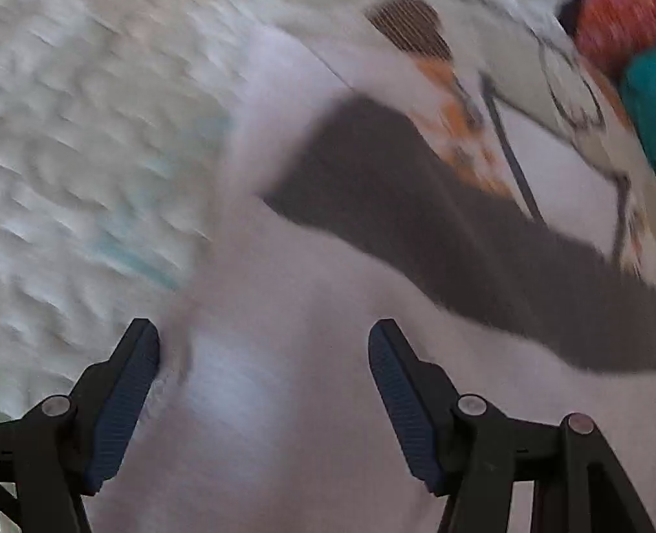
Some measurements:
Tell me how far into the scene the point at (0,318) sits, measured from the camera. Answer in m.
0.107 meters
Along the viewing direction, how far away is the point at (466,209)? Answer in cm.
19.9 centimeters
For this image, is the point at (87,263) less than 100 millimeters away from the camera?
no
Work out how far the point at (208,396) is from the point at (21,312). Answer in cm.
7.6 centimeters
